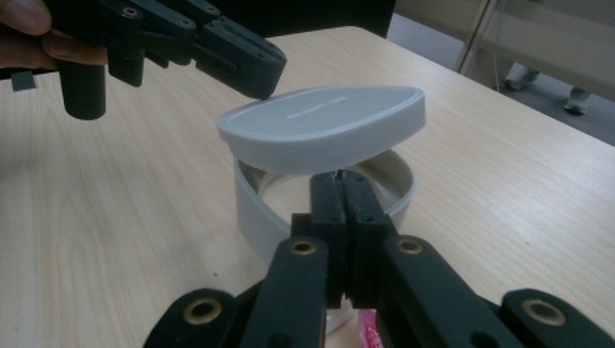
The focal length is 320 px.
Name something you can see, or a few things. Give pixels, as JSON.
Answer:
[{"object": "lid", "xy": [324, 126]}, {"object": "container", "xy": [263, 213]}]

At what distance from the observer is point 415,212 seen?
272 mm

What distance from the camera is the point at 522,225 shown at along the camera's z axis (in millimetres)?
271

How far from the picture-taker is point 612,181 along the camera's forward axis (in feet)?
1.081

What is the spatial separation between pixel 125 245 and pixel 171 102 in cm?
19.9

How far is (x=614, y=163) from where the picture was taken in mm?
356

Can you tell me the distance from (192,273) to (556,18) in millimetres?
1611

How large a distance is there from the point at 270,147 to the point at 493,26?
1.680 meters

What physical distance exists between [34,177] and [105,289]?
0.455 feet

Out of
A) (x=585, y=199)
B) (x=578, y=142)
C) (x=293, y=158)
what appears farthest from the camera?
(x=578, y=142)

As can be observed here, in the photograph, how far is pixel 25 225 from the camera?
8.93 inches

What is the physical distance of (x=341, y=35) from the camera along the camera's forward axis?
0.580m

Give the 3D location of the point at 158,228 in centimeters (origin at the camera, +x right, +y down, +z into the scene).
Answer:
(-11.1, 4.1, 23.5)

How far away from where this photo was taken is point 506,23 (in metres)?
1.363

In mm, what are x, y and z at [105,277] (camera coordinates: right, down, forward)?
(-131, 67, 203)

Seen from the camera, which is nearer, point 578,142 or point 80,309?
point 80,309

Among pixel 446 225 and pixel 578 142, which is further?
pixel 578 142

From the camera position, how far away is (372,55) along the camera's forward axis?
524mm
